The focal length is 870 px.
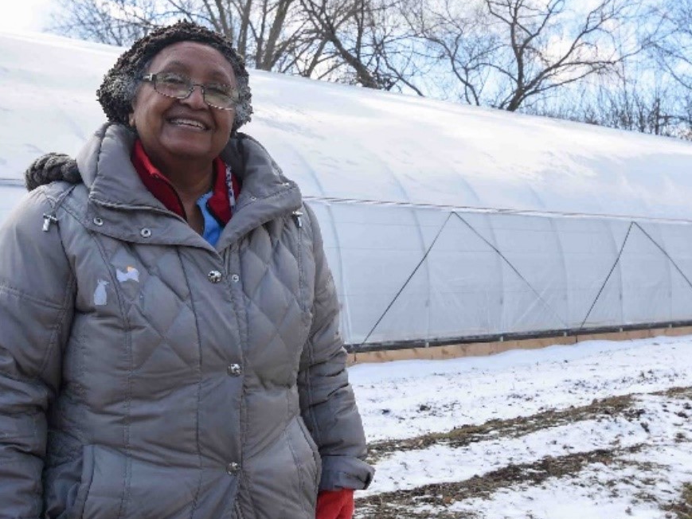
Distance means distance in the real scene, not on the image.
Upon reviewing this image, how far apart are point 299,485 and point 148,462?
0.37 metres

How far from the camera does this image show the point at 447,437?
7011mm

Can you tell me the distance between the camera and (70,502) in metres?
1.82

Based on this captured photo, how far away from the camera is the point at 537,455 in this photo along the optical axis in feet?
21.0

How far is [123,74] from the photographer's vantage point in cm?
218

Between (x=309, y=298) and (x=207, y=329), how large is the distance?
344 mm

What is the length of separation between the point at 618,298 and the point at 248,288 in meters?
12.6

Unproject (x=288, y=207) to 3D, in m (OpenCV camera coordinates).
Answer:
(-0.14, -0.13, 2.16)

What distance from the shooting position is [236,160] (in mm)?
2276

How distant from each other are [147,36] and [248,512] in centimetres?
117

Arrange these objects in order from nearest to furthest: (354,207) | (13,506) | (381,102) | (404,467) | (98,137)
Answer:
1. (13,506)
2. (98,137)
3. (404,467)
4. (354,207)
5. (381,102)

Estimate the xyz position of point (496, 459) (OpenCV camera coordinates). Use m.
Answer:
(1.10, 1.47, 6.31)

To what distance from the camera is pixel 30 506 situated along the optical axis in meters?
1.78

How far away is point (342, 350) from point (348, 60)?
2671cm

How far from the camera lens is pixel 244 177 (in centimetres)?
220

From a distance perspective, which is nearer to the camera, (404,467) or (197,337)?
(197,337)

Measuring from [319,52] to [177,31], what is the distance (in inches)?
1051

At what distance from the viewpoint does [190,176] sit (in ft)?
6.98

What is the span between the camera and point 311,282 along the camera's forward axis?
7.21 feet

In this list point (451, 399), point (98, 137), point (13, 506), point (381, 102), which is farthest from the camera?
point (381, 102)

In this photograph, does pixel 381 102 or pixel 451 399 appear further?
pixel 381 102

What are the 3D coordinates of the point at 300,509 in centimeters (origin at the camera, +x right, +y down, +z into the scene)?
(-11, 59, 204)

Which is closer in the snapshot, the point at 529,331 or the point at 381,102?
the point at 529,331
